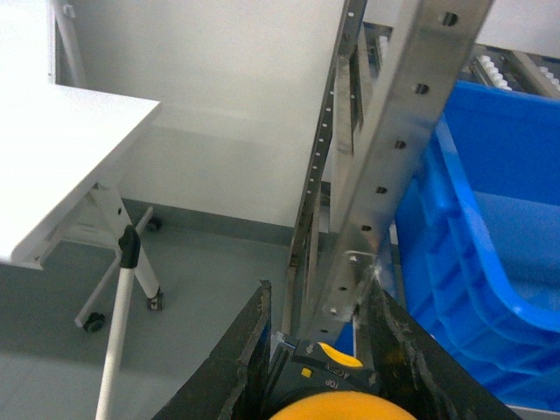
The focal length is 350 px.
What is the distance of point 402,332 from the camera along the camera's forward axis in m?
0.077

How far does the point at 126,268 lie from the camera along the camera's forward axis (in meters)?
0.839

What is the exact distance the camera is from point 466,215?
0.870 feet

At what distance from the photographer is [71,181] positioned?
1.774 feet

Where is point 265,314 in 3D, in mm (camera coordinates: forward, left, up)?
(83, 5, -22)

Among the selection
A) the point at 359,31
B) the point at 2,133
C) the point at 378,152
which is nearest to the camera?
the point at 378,152

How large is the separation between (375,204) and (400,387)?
11.23 inches

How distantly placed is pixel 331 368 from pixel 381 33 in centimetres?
103.9

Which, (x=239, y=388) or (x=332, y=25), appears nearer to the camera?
(x=239, y=388)

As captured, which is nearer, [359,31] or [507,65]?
[359,31]

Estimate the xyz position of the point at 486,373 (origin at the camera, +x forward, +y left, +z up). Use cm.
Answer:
(28.8, -16.3, -12.6)

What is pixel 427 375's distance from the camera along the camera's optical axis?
6.7cm

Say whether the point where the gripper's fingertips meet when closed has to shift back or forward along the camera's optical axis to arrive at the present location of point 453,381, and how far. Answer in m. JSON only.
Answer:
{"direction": "back", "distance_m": 0.035}

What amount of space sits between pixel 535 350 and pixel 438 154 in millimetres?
177

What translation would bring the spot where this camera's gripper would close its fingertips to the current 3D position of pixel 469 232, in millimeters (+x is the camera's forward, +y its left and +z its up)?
(157, -125, 13)

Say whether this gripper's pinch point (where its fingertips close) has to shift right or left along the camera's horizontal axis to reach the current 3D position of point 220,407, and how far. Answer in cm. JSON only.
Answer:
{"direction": "left", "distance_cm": 2.0}

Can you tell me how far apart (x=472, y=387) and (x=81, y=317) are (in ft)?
3.909

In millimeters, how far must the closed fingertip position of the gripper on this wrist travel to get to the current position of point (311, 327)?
422

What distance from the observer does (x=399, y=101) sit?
11.06 inches

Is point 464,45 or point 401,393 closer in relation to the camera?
point 401,393

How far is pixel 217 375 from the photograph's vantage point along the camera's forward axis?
2.61 inches

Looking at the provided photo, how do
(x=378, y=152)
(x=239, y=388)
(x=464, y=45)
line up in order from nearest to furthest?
1. (x=239, y=388)
2. (x=464, y=45)
3. (x=378, y=152)

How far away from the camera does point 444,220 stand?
0.301 metres

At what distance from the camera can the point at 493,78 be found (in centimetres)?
89.4

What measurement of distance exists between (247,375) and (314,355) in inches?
1.25

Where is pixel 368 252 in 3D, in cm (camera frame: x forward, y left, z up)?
(39.6, -9.1, -3.7)

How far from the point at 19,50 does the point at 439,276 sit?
98.1cm
